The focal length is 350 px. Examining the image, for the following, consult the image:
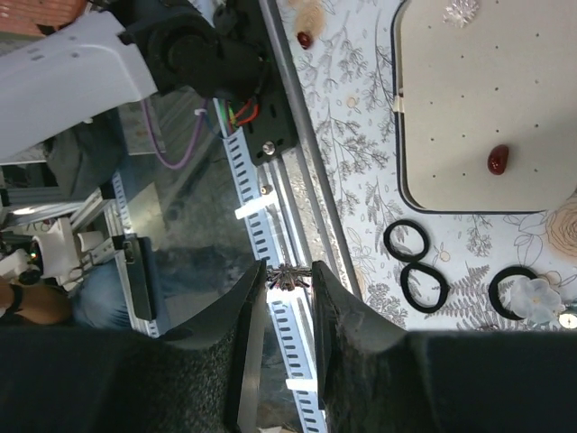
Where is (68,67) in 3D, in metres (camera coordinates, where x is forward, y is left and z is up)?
(0.258, 0.165, 0.114)

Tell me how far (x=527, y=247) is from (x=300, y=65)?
0.862 feet

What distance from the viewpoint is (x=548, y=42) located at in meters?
0.197

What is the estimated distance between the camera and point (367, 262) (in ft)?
1.103

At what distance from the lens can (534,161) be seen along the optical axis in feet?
0.685

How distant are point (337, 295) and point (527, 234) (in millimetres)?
210

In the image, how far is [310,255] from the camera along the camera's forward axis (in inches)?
15.10

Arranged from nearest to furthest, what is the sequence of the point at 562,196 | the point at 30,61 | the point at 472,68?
the point at 562,196 → the point at 472,68 → the point at 30,61

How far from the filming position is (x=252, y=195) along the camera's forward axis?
0.431 m

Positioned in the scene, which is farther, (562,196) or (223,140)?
(223,140)

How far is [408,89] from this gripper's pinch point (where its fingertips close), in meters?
0.178

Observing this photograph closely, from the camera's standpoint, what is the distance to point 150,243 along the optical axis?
0.638 meters

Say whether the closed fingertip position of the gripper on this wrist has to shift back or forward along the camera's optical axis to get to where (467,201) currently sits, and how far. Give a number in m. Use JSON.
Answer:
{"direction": "forward", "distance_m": 0.088}

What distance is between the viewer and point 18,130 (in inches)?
10.55

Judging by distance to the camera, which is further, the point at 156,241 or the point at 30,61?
the point at 156,241

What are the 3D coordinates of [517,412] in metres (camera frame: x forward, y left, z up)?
(0.029, -0.019, -0.016)

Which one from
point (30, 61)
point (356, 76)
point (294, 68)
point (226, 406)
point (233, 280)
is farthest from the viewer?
point (233, 280)

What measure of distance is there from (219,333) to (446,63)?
239mm

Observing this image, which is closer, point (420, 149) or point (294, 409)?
point (420, 149)

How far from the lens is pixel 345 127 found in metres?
0.333

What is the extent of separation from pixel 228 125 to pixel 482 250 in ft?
1.055

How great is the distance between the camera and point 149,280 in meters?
0.658

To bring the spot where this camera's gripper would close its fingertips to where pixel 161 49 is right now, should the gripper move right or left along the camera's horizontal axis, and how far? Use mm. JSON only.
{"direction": "left", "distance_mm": 104}

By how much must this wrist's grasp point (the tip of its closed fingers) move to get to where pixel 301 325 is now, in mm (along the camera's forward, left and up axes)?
(254, -12, -101)

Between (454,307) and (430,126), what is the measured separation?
0.479ft

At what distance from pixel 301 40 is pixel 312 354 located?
0.334 meters

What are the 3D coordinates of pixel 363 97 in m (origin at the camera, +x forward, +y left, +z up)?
(0.317, -0.065, 0.110)
